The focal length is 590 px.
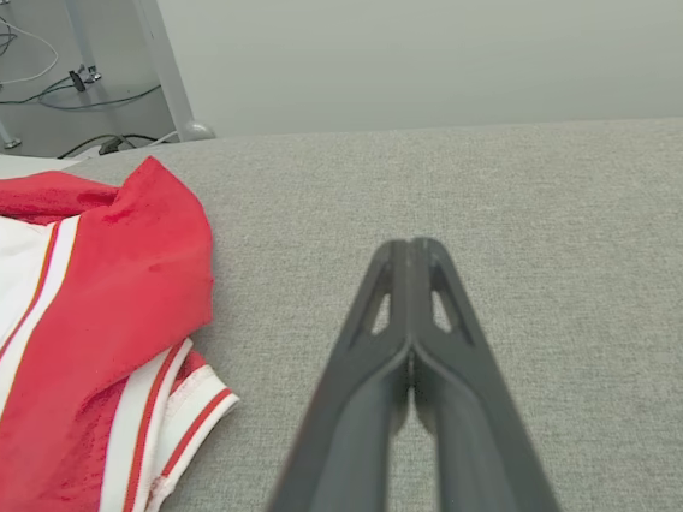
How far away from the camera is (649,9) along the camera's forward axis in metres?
0.56

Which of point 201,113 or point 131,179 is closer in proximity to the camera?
point 131,179

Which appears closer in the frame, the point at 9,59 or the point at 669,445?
the point at 669,445

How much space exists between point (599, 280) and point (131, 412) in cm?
22.5

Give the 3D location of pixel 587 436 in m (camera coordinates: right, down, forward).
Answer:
(0.099, 0.073, 0.234)

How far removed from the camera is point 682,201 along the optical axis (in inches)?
13.04

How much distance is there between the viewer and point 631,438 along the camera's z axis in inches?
9.06

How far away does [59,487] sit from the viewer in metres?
0.22

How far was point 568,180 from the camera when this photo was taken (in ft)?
1.19

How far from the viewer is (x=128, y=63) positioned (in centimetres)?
166.3

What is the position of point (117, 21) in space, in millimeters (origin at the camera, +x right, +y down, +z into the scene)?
(-747, -788, 1959)

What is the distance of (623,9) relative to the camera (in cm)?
57.0

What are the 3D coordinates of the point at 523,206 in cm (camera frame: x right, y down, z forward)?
(11.0, -3.1, 34.7)

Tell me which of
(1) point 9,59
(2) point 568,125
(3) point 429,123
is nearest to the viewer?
(2) point 568,125

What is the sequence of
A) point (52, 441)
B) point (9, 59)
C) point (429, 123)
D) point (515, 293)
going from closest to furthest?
point (52, 441)
point (515, 293)
point (429, 123)
point (9, 59)

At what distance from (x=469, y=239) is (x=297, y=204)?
0.384 feet

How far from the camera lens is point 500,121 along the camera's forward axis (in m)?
0.68

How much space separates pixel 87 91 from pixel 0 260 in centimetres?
139.1

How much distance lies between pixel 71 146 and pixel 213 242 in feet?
3.62

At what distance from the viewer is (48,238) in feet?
1.07

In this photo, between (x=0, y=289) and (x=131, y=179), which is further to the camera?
(x=131, y=179)

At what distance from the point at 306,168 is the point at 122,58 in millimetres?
1500

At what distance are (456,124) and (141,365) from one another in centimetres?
54.3
